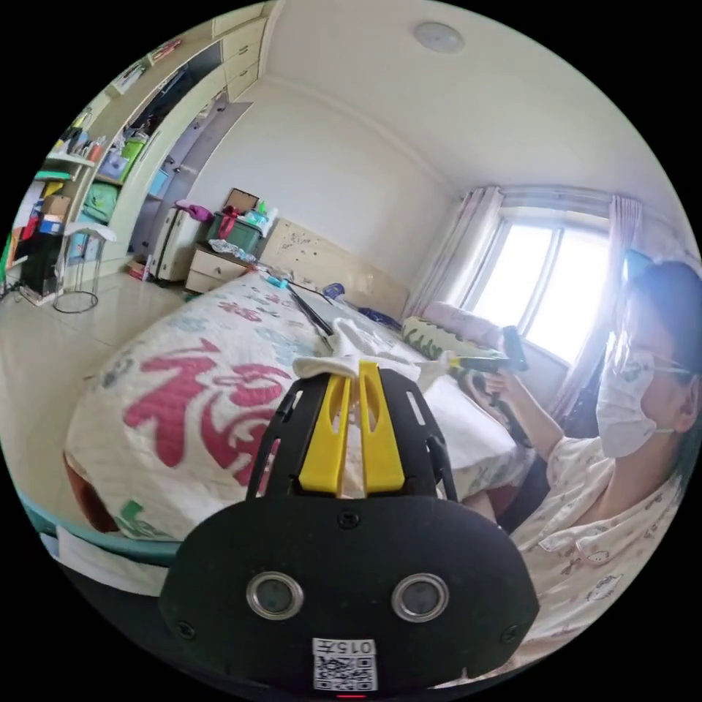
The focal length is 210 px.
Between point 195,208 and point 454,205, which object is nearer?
point 195,208

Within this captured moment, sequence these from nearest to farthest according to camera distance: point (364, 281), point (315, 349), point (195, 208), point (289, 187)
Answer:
1. point (315, 349)
2. point (195, 208)
3. point (289, 187)
4. point (364, 281)

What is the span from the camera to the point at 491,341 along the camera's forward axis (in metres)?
1.973

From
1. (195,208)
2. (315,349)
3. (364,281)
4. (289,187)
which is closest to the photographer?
(315,349)

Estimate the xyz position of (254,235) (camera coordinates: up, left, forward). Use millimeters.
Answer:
(1819, 1456, 2498)

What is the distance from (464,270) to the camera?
3139mm

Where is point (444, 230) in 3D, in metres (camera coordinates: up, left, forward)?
(2.711, -1.903, 3.589)

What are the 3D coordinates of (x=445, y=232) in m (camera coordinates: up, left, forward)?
(2.615, -1.886, 3.504)

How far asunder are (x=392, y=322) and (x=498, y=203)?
10.795 feet

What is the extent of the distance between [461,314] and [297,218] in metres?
3.049

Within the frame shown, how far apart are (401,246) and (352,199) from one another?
1370mm

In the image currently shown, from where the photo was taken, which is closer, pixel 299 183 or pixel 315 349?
pixel 315 349

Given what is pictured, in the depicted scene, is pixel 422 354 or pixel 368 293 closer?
pixel 422 354

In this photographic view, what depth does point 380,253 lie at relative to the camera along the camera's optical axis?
12.271 ft

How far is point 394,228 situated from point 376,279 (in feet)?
3.717

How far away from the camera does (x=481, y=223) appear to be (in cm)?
285.2

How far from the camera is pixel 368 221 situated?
3.398 metres

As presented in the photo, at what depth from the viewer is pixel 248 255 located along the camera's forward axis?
245.5cm

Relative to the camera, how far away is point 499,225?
115.53 inches

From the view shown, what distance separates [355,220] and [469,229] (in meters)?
2.171

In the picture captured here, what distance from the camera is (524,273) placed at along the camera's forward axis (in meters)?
2.563

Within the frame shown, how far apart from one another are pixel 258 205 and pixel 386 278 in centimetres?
274.8

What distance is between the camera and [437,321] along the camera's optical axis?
104.74 inches
